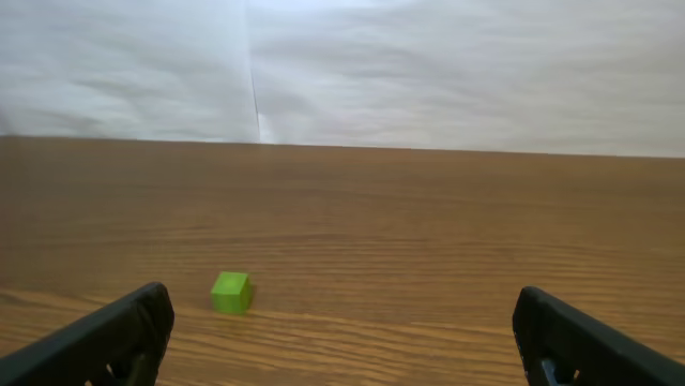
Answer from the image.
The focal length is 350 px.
[request] How much is the width of the green cube at <231, 291>? Give it in centimeters. Tell me briefly.
[reply] For the green cube at <231, 291>, the width is 3.5 centimetres.
[request] How far is the green cube at <231, 291> from me, looking through this camera? Give it in centimeters. Tell me briefly.
[reply] From the lens, the green cube at <231, 291> is about 30.8 centimetres away.
